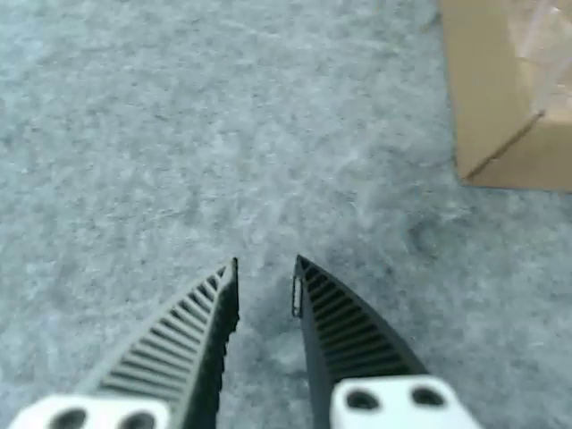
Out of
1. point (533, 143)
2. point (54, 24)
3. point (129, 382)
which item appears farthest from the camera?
point (54, 24)

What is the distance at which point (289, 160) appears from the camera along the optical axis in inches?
8.21

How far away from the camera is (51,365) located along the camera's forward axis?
0.576 ft

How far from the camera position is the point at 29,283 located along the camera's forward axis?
0.187 m

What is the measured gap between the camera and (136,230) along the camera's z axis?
19.6 centimetres

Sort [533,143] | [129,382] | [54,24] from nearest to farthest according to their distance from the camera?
[129,382] → [533,143] → [54,24]

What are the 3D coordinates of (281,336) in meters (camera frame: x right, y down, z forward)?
(-0.001, 0.051, 0.177)

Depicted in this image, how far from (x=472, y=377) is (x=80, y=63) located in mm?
258

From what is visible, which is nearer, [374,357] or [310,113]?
[374,357]

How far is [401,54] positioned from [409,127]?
0.166 ft

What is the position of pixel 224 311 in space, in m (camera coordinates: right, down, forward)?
(-0.017, 0.026, 0.114)

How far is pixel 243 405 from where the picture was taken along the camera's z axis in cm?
16.9

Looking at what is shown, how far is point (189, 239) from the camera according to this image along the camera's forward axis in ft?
0.638

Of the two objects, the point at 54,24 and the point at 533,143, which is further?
the point at 54,24

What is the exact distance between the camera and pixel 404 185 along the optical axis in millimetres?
202

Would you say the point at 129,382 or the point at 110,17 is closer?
the point at 129,382

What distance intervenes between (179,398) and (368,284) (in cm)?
11.9

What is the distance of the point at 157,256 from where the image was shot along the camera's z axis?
7.54 inches

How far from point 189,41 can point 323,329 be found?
196mm

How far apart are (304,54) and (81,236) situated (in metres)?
0.155

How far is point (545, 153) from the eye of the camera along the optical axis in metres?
0.172

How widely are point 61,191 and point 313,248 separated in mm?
129

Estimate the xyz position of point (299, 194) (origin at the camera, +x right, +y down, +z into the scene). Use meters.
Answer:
(0.008, -0.013, 0.201)
